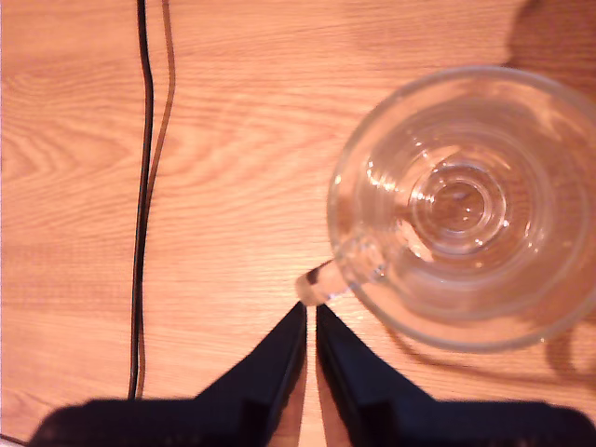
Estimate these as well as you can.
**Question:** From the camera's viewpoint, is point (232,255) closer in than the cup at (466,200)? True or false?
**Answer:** false

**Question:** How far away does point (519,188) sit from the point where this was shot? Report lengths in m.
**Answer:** around 0.189 m

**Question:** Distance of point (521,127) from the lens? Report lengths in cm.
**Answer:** around 18.7 cm

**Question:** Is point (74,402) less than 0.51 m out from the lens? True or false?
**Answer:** true

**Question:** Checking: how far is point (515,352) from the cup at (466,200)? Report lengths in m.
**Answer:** around 0.073 m

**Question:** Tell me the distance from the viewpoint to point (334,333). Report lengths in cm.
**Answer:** around 10.6 cm

